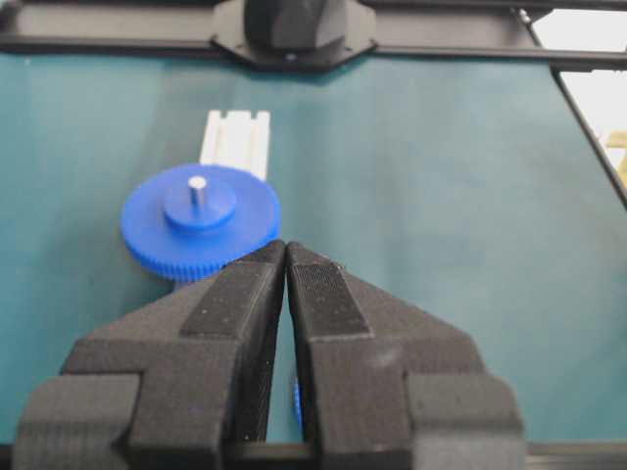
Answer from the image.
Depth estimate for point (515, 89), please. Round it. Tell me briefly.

From the lens, point (515, 89) is about 75 cm away.

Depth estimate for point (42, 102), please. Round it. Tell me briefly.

From the lens, point (42, 102) is about 70 cm away.

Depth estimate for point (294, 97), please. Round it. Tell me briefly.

From the lens, point (294, 97) is about 72 cm away.

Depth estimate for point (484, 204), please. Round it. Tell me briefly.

From the lens, point (484, 204) is about 59 cm away.

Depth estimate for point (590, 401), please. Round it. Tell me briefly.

From the lens, point (590, 401) is about 41 cm away.

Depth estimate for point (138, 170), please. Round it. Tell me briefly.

From the lens, point (138, 170) is about 61 cm away.

